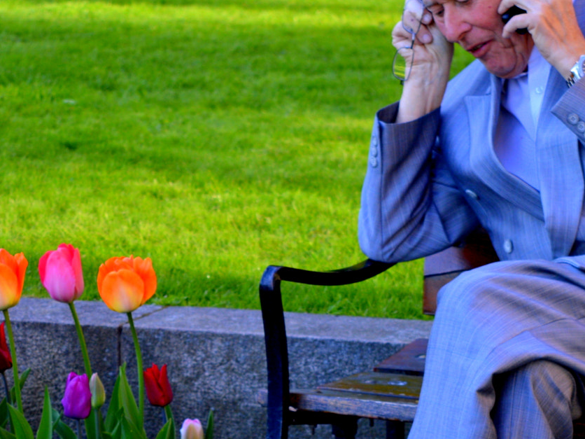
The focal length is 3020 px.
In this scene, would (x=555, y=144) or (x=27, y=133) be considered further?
(x=27, y=133)

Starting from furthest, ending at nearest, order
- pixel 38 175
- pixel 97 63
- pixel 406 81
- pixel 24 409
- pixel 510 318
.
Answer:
pixel 97 63 → pixel 38 175 → pixel 24 409 → pixel 406 81 → pixel 510 318

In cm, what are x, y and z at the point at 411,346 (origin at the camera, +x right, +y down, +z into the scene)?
(26, 28, 666)

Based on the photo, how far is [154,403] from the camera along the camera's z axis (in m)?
6.51

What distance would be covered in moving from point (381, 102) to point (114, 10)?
4383 mm

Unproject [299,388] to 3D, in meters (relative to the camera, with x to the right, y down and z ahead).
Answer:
(0.01, 0.37, 6.52)

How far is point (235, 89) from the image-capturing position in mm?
13724

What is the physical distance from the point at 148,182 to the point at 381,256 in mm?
4485

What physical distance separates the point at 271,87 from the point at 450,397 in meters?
8.80

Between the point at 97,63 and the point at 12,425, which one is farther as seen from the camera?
the point at 97,63

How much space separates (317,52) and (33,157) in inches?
148

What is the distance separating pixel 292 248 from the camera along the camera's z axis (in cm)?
938

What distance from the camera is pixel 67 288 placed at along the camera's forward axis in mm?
6048

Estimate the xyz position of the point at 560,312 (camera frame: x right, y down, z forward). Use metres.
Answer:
(0.46, 0.16, 5.21)

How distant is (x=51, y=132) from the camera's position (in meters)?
12.2

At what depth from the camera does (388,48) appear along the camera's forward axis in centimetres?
1533

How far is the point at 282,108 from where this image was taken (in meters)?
13.1

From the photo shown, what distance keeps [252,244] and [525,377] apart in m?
4.52

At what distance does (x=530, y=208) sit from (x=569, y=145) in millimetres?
368

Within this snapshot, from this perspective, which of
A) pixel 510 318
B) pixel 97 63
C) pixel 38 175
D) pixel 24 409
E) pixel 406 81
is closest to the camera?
pixel 510 318

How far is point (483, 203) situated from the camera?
254 inches

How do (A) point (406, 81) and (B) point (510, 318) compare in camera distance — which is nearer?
(B) point (510, 318)

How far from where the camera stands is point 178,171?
11165mm
